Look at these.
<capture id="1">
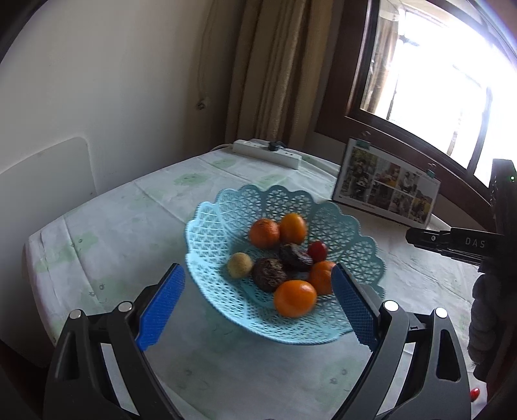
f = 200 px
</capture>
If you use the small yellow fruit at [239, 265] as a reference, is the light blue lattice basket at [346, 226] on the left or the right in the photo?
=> right
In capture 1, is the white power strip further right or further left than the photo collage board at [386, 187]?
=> left
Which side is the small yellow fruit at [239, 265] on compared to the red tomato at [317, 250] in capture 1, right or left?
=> left
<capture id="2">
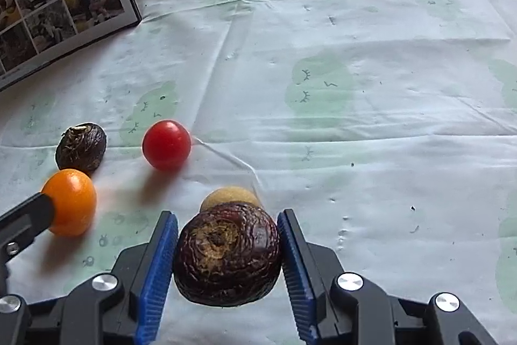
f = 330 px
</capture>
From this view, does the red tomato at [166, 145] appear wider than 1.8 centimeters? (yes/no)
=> yes
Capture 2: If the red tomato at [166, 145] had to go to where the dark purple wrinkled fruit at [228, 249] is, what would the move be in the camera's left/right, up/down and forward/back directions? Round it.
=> 4 centimeters to the right; 3 centimeters down; 9 centimeters back
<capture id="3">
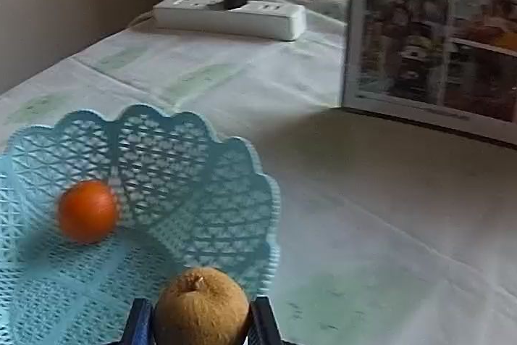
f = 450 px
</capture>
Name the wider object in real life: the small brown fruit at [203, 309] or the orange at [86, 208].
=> the orange
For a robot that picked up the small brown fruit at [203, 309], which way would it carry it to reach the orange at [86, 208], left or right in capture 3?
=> left
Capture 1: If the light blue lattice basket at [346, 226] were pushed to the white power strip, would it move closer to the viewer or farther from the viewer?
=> farther
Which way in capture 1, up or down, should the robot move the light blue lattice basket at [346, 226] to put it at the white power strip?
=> up
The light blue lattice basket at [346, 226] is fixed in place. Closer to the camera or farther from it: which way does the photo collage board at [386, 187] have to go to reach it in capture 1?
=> closer
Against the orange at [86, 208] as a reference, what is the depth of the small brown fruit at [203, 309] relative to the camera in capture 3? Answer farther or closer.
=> closer
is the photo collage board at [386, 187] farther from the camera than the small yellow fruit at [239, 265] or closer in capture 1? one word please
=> farther
